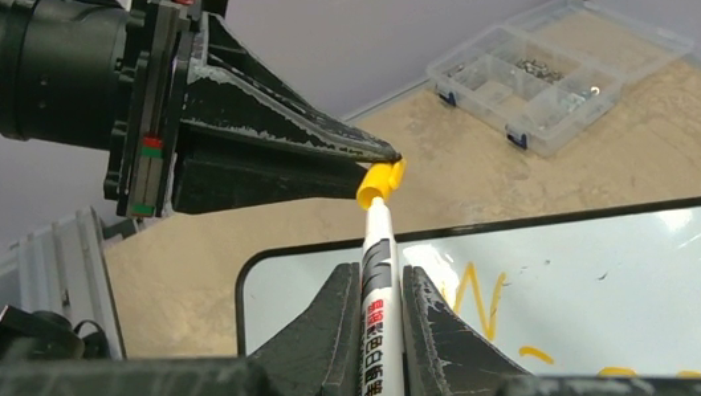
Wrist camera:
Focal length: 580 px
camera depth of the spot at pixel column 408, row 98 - 74 centimeters
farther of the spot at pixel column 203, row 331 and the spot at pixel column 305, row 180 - the spot at pixel column 203, row 331
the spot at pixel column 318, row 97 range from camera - 76 centimeters
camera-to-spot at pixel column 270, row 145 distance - 21 centimeters
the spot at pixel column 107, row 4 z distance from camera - 23 centimeters
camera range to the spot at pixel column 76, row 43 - 21 centimeters
